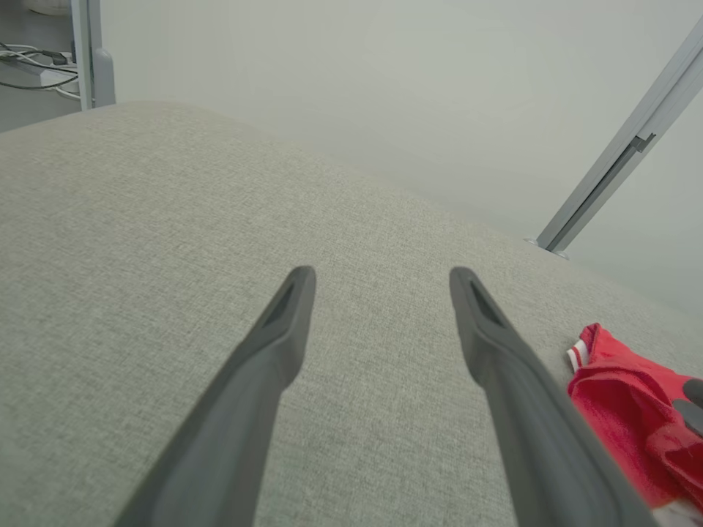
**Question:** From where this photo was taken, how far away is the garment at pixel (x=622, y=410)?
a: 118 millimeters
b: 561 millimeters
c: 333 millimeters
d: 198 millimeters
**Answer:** d

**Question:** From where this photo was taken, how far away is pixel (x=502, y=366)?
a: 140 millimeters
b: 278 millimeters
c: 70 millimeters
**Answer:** c

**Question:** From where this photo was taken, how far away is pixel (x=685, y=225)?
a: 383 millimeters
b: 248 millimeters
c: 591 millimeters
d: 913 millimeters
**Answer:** c

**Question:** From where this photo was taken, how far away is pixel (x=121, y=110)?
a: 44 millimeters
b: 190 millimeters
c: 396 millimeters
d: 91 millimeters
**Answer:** c

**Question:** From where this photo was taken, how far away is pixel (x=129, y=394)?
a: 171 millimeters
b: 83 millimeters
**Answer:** a

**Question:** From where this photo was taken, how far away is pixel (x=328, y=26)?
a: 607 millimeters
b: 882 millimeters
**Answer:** a

